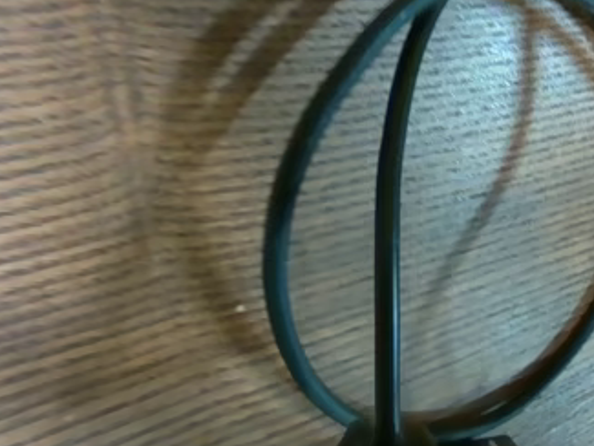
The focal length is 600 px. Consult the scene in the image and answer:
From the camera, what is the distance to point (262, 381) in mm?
112

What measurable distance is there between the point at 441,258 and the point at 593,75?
5.6 centimetres

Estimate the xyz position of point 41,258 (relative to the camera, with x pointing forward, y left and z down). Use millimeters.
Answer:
(92, 36, 5)

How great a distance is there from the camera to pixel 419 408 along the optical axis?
0.13m

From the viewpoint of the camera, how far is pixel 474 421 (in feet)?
0.46

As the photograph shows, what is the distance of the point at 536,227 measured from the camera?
0.434 feet

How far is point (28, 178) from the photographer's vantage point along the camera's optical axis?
0.291ft

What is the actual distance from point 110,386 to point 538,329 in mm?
99

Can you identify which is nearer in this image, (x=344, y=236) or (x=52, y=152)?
(x=52, y=152)

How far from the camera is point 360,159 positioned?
10.9 centimetres

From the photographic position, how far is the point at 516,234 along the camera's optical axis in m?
0.13

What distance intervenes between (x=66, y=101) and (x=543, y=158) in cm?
9.5

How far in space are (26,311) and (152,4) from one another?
1.89 inches

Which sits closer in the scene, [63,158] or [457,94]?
[63,158]

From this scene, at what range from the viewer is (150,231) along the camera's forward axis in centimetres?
9.7

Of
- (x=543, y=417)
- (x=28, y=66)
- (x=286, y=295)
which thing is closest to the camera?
(x=28, y=66)

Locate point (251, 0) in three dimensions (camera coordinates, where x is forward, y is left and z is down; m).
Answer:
(0.095, 0.007, -0.034)

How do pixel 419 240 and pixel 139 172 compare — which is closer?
pixel 139 172

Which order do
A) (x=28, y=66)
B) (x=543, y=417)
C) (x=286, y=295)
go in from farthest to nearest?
(x=543, y=417) → (x=286, y=295) → (x=28, y=66)

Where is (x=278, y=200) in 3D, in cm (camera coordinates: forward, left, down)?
(10.3, 0.3, -0.4)

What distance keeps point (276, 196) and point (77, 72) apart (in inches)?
1.36

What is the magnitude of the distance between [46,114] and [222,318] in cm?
4.2

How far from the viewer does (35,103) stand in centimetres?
8.7
